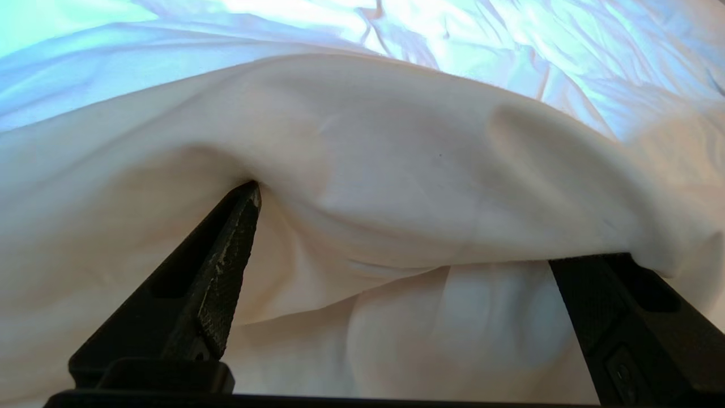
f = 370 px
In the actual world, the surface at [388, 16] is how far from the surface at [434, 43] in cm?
7.9 cm

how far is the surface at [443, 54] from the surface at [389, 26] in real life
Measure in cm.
8.4 cm

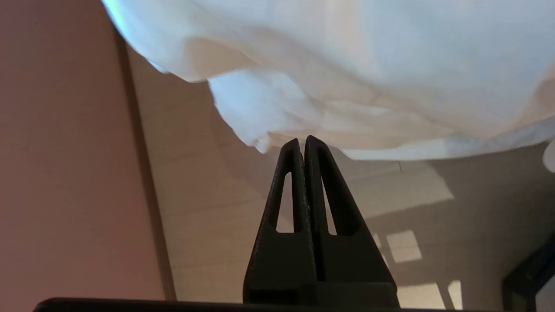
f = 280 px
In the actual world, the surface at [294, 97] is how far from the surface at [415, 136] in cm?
20.5 cm

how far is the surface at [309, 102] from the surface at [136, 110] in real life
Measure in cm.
93.0 cm

